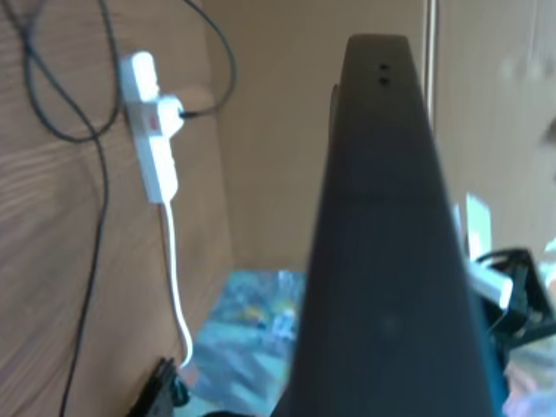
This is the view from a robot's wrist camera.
<question>The spot at (247, 127) and the spot at (552, 62): distance, in metres? A rough figure will do.</question>
<answer>Best guess: 0.61 m.</answer>
<question>How much distance separates the camera from the spot at (250, 399), in metres? A rough figure will do.</question>
<answer>It's about 1.29 m away.</answer>
<question>distance from camera to the spot at (552, 62), in metres? A rough figure will do.</question>
<answer>I'd estimate 0.85 m.</answer>
